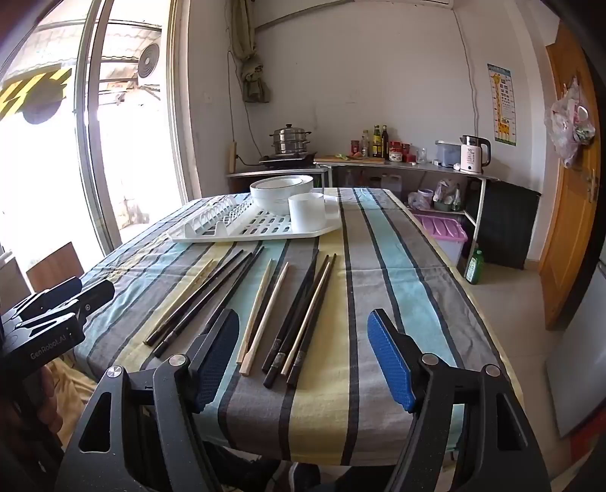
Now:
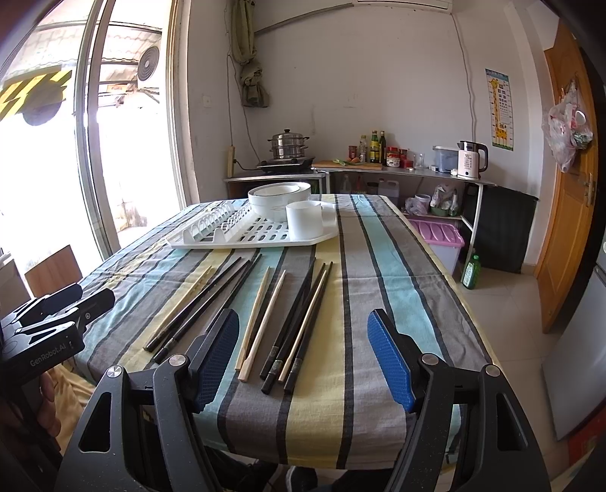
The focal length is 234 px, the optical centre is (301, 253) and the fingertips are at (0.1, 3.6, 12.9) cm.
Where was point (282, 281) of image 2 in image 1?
[285, 273]
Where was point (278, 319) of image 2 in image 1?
[281, 311]
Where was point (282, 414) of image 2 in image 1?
[285, 409]
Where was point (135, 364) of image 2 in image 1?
[134, 358]
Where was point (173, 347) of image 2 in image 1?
[173, 341]
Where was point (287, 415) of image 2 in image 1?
[290, 410]
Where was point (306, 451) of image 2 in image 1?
[310, 447]
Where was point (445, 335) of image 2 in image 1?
[452, 328]
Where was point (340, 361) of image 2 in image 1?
[344, 355]
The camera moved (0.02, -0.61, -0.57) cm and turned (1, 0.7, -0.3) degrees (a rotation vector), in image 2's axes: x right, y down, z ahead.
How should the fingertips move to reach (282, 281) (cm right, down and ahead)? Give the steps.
Match in image 1: (285, 273)
Lens distortion: small
Corrected for the turn = (285, 273) rotated by (-1, -0.7, 0.3) degrees = (282, 277)
Shift in y = 277 - 281 = -4 px, too small to triangulate
Depth by eye: about 33.6 cm
Right of the camera = (x - centre x) * depth / focal length = (282 - 301) * 33.6 / 234 = -2.7 cm
Down from the camera = (y - centre y) * depth / focal length = (281 - 253) * 33.6 / 234 = 4.0 cm
From the fingertips = (right, down, depth) - fingertips = (-2.7, 4.0, 33.6) - (0.1, 3.6, 12.9) = (-2.8, 0.4, 20.7) cm
Between the fingers? no
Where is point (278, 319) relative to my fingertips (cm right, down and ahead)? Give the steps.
Match in image 1: (281, 311)
Lens distortion: small
Corrected for the turn = (281, 311) rotated by (-1, -0.7, 0.3) degrees = (278, 315)
Shift in y = 315 - 319 = -4 px, too small to triangulate
Depth by eye: about 26.8 cm
Right of the camera: about -2.7 cm
Down from the camera: about 7.7 cm
From the fingertips = (right, down, depth) - fingertips = (-2.7, 7.7, 26.8) - (0.1, 3.6, 12.9) = (-2.8, 4.1, 13.9) cm
Between the fingers? no
